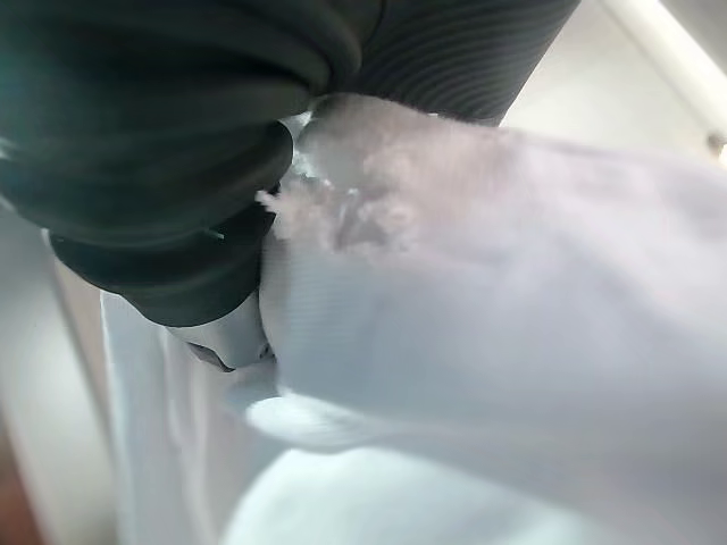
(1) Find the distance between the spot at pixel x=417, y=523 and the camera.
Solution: The spot at pixel x=417, y=523 sits about 97mm away.
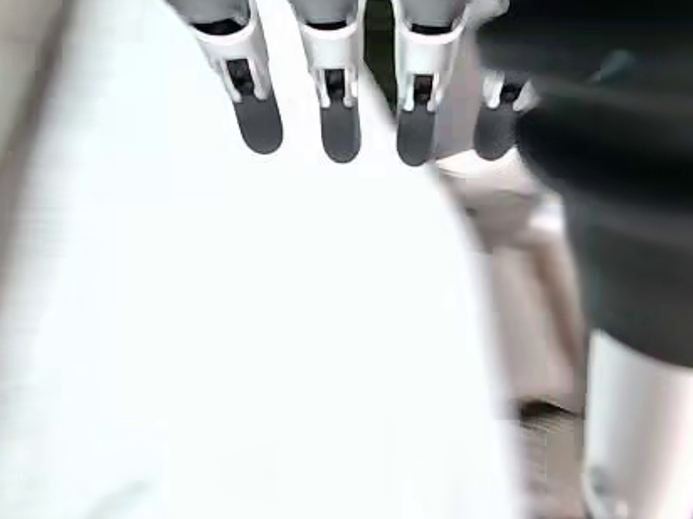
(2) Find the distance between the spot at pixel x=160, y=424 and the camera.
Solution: The spot at pixel x=160, y=424 sits about 409mm away.
